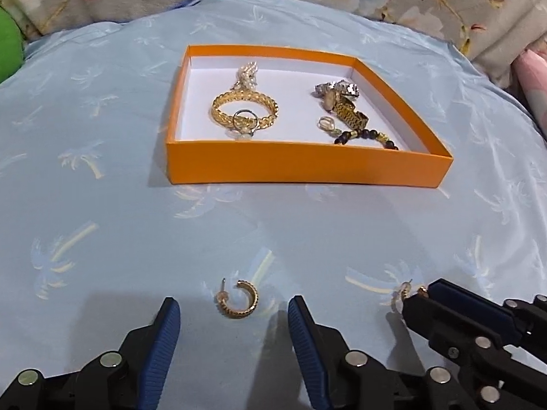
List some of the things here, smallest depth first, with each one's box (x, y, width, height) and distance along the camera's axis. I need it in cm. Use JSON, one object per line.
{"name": "orange box lid", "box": [166, 45, 287, 143], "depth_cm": 16.5}
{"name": "gold bracelet", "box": [211, 89, 67, 42], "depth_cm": 21.8}
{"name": "black beaded bracelet", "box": [334, 129, 65, 21], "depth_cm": 21.9}

